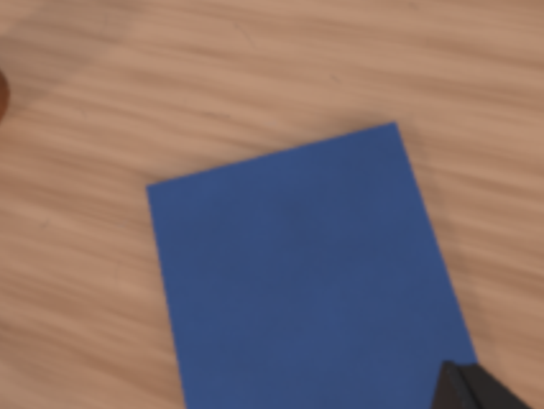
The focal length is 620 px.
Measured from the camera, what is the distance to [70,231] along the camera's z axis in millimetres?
237

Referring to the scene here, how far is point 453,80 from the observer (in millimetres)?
237

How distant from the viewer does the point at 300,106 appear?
0.786 feet

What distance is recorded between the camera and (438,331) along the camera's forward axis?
21.8 centimetres

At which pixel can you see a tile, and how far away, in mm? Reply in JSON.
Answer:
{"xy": [305, 292], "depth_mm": 224}

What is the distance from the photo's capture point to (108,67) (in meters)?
0.250
